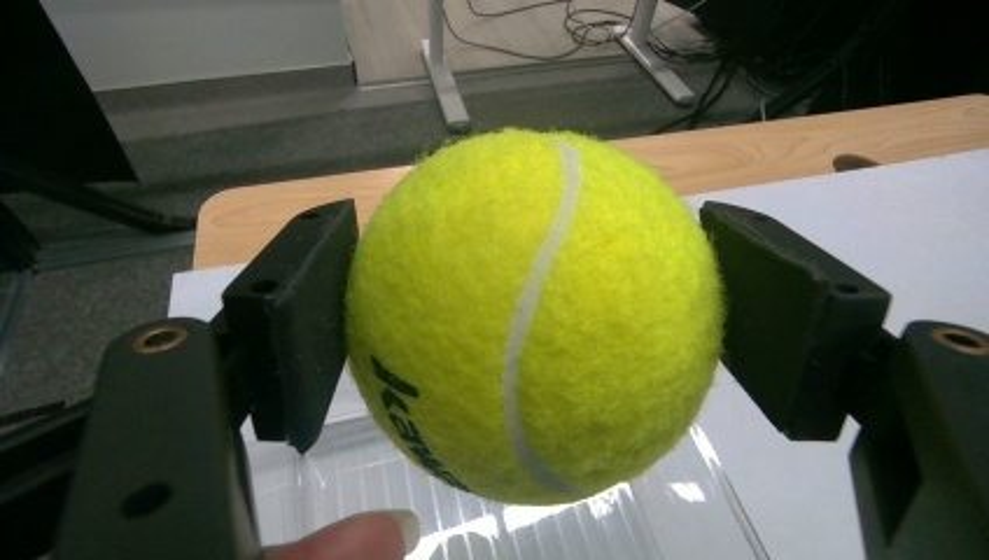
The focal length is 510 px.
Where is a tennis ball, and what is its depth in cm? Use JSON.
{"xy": [537, 309], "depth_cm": 7.2}
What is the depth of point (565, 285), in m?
0.072
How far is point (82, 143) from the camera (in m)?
1.055
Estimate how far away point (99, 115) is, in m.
1.014
